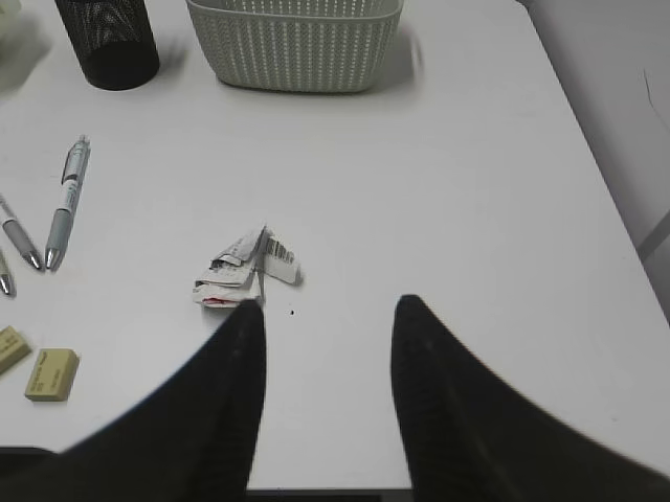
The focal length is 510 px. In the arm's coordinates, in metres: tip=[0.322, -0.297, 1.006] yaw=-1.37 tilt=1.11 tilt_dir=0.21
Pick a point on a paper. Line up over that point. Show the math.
Paper: at (242, 270)
Going straight down, the gripper lands: below the image
Gap right in the image ≈ -0.065 m
Gap up in the image ≈ 0.153 m
Image right, in the arm's axes = (cos(yaw), sin(yaw)) = (cos(-1.37), sin(-1.37)) = (0.199, -0.980)
Image up, in the arm's axes = (-sin(yaw), cos(yaw)) = (0.980, 0.199)
Move = gap right × image right + gap up × image up = -0.065 × (0.199, -0.980) + 0.153 × (0.980, 0.199) = (0.137, 0.094) m
New position = tip + move = (0.322, -0.297) + (0.137, 0.094) = (0.459, -0.203) m
Length of the move = √(0.137² + 0.094²) = 0.166 m
Lined up before the move (within 0.02 m)? 0.166 ≥ 0.02, so no
